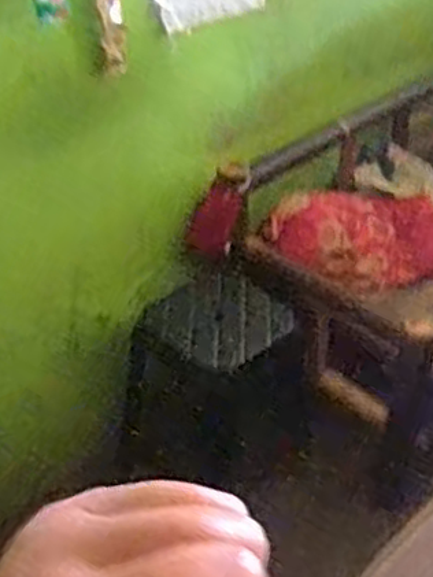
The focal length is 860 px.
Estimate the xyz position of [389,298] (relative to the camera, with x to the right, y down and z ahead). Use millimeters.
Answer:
(401, 22, 1972)

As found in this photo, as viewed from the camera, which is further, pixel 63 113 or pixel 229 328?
pixel 229 328

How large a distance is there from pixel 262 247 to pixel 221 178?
18.0cm

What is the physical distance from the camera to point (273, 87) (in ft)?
6.458

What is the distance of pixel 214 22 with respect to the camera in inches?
71.19

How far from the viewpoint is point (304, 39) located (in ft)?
6.544

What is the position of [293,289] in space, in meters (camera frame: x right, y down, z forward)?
(0.170, 0.002, 1.878)

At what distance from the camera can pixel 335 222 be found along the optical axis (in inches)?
80.38

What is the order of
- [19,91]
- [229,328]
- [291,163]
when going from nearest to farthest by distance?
[19,91] < [229,328] < [291,163]

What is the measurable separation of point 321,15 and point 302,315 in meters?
0.719

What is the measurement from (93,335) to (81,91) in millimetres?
541

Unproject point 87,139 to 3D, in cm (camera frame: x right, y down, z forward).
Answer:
(-25.3, -29.5, 171.2)

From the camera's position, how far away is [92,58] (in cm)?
161.4

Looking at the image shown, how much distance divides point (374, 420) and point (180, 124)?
0.764 metres

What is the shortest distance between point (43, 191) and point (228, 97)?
0.481 metres

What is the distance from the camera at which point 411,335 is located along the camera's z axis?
1.710 meters

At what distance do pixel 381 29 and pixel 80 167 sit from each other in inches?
36.23

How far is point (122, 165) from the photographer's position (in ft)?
5.890

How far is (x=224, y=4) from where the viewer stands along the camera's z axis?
71.04 inches

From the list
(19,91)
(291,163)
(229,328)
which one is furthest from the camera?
(291,163)

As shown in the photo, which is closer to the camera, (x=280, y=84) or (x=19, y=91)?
(x=19, y=91)

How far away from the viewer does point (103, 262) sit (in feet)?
6.098
